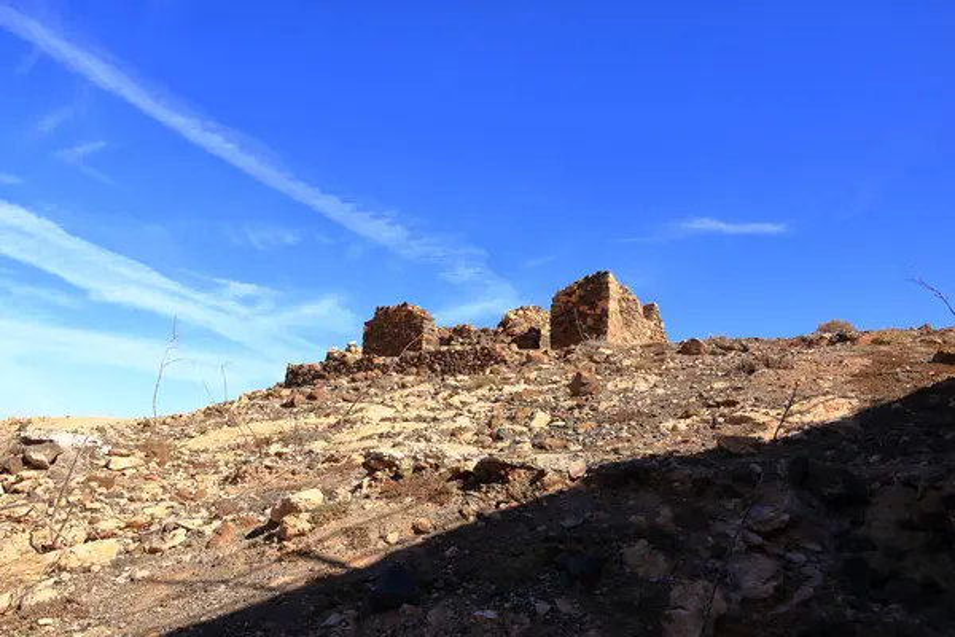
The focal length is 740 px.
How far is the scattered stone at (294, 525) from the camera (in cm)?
604.3
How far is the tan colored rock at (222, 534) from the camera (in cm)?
638.7
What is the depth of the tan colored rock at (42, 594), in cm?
557.0
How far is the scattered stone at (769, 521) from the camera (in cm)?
479.3
